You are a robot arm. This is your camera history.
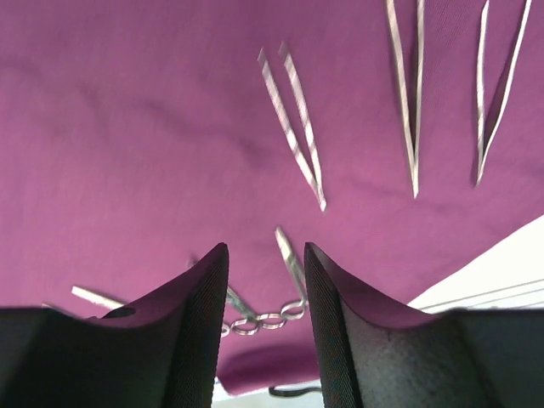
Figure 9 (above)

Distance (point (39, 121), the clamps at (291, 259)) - 16.7 cm.
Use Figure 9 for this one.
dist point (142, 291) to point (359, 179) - 18.4 cm.
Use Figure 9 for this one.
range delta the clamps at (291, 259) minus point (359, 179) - 5.1 cm.
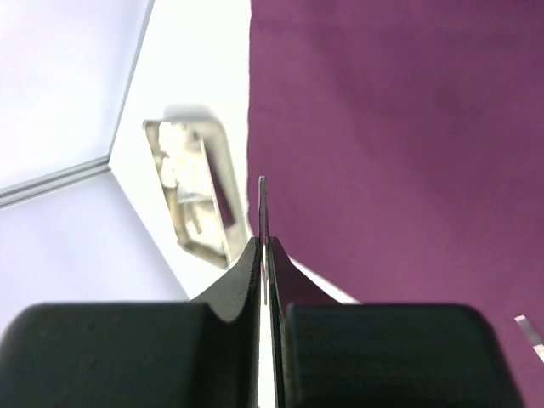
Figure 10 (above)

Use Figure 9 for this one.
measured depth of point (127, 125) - 14.9 cm.
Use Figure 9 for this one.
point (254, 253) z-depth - 22.7 cm.
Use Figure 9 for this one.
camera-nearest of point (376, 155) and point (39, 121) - Point (39, 121).
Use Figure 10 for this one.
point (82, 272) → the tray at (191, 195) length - 41.0 cm.
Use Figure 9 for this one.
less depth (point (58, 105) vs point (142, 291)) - Point (58, 105).
